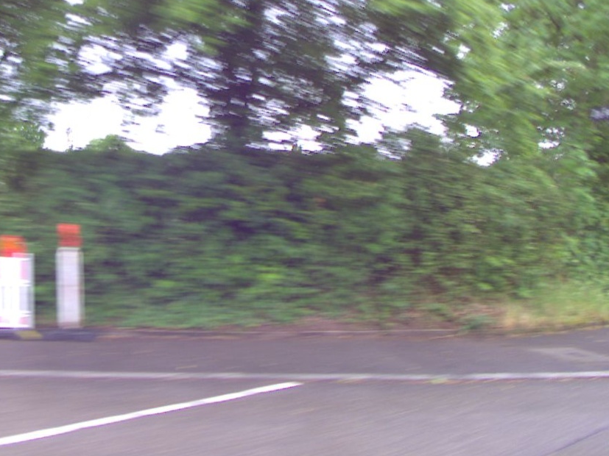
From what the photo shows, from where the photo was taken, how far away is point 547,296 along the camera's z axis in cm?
1269

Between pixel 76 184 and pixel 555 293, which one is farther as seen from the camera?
pixel 555 293

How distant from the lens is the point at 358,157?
11.0m

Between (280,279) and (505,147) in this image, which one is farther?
(505,147)

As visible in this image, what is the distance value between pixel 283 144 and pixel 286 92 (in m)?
1.00

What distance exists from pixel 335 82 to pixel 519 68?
349cm

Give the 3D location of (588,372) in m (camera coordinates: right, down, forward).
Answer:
(3.12, 1.58, 9.22)

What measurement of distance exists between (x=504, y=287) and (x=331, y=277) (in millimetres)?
3233

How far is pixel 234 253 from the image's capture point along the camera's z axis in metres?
10.2

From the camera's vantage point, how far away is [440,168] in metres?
11.4

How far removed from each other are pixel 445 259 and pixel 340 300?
1671 mm

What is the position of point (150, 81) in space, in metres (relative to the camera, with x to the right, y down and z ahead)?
(-2.66, -2.48, 12.58)

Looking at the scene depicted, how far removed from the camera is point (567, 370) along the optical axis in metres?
9.13

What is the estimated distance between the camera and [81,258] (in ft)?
32.2

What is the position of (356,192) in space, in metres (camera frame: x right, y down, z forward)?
(0.67, -0.48, 10.60)

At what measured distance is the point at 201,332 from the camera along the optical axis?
975cm

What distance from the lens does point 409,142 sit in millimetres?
11089

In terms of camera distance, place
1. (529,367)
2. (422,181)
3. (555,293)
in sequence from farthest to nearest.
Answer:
(555,293)
(422,181)
(529,367)

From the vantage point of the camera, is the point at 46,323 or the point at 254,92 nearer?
the point at 46,323

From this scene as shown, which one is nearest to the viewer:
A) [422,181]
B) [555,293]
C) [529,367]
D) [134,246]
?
[529,367]

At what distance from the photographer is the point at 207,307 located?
33.5 ft

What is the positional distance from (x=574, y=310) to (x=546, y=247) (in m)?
1.06

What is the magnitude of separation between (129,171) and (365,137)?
3.63 m
